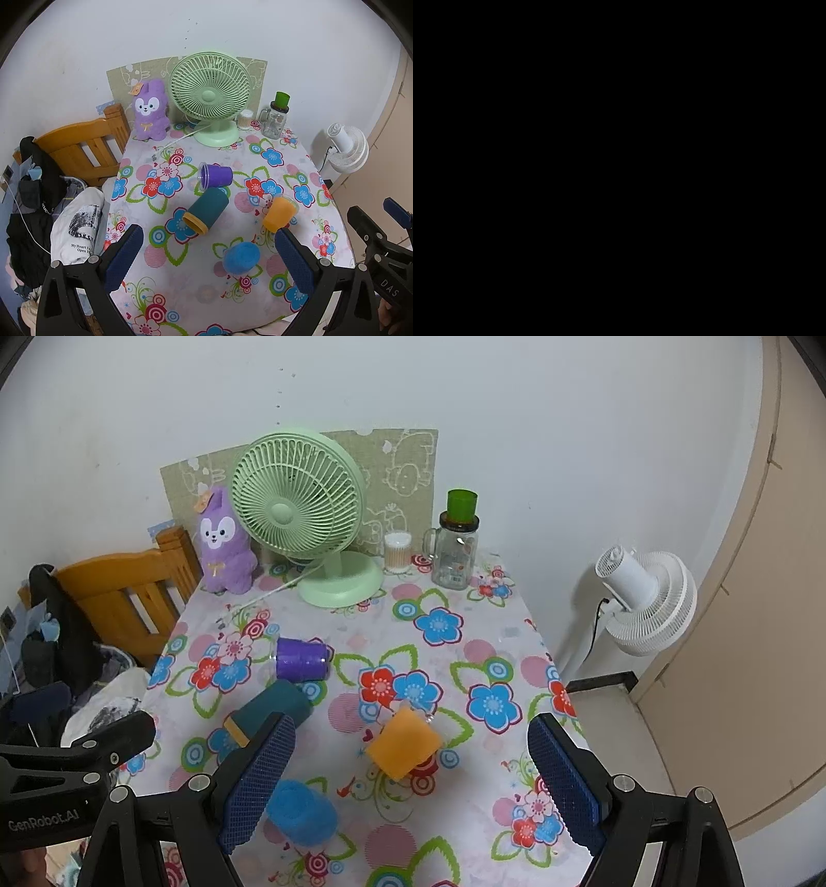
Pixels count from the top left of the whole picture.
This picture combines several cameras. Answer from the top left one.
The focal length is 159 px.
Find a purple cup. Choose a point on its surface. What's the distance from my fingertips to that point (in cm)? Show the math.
Where the fingertips would meet: pixel (207, 221), depth ≈ 13.1 cm
Purple cup: pixel (215, 175), depth ≈ 39.5 cm
Ahead = object depth - fingertip depth = 39.5 - 13.1 = 26.4 cm
Right of the fingertips ≈ 2.0 cm
Down from the fingertips ≈ -4.6 cm
Distance = √(ahead² + right² + down²) = √(26.4² + 2.0² + (-4.6)²) = 26.9 cm
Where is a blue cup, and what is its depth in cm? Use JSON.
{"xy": [241, 256], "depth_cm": 25.6}
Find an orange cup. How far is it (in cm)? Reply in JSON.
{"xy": [280, 213], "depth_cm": 33.8}
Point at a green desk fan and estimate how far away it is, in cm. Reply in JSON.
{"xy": [210, 97], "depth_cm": 35.1}
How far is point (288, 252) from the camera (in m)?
0.083
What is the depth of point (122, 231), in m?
0.359
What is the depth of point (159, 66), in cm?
42.8
